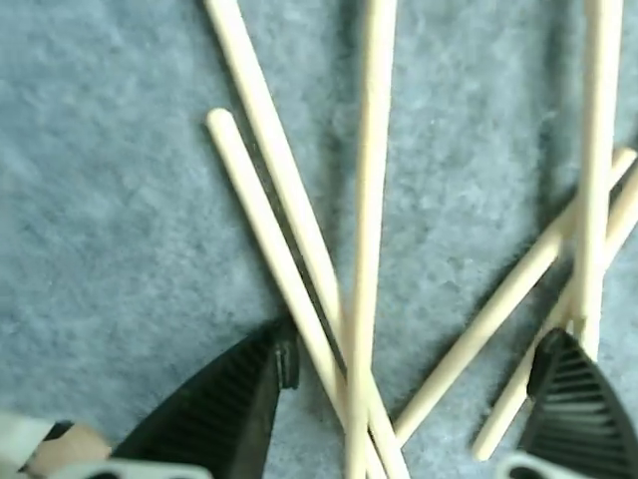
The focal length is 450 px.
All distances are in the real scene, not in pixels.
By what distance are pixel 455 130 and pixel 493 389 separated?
0.255 ft

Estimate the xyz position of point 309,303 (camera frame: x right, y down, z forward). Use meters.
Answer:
(-0.005, 0.016, 0.113)

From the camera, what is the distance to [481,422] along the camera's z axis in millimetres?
137

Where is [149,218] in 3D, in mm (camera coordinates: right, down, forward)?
(-43, -5, 106)

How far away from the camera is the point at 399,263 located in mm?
113

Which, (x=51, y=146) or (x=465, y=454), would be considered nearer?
(x=51, y=146)

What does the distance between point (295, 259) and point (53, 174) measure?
2.28 inches

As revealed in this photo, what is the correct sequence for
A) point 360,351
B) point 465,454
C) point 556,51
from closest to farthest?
point 556,51 → point 360,351 → point 465,454

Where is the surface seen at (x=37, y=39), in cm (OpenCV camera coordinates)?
(-5.8, -4.0, 9.0)

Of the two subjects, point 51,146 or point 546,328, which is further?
point 546,328

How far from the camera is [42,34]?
89 mm

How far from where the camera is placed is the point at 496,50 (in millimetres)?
91

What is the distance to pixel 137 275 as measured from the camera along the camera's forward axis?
0.370ft

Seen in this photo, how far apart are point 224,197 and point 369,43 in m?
0.046

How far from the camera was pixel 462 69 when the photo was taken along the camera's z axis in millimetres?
93

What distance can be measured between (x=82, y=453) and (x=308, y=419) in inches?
2.56

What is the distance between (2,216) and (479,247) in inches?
4.50

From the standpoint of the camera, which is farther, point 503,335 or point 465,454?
point 465,454

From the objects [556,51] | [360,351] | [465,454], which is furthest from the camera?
[465,454]

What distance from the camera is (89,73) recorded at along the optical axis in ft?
0.304

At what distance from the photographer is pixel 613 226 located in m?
0.103

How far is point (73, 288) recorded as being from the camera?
11.4cm

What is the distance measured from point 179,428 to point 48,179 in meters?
0.063
